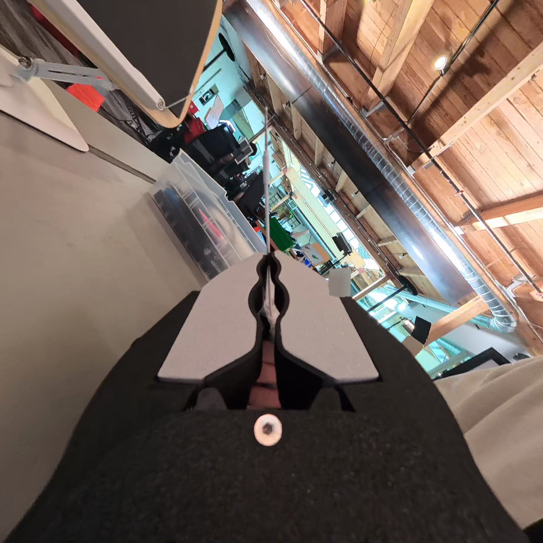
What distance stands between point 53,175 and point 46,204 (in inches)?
2.28

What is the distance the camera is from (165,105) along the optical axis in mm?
321

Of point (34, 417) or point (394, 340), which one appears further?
point (34, 417)

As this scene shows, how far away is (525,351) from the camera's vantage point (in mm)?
3936

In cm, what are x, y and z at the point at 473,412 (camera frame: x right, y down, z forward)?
(24.5, 17.1, 27.6)

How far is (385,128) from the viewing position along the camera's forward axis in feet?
12.643

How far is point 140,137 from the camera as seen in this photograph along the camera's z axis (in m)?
3.215

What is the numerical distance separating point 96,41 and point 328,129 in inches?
189.61

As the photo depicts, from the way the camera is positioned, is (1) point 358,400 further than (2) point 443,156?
No

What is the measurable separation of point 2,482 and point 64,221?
202 mm

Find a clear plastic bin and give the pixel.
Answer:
(206, 217)

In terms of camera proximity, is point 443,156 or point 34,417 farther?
point 443,156

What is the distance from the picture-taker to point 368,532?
37mm

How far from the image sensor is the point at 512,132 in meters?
2.495

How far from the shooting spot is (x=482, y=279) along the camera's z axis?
3367 mm

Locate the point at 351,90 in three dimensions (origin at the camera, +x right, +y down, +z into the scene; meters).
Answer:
(1.370, -3.123, 3.921)

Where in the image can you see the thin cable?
[265,182]

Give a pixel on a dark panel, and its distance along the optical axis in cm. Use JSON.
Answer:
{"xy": [140, 44], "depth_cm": 26.0}

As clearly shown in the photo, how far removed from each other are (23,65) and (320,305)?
492 millimetres

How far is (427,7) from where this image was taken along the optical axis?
2363 millimetres
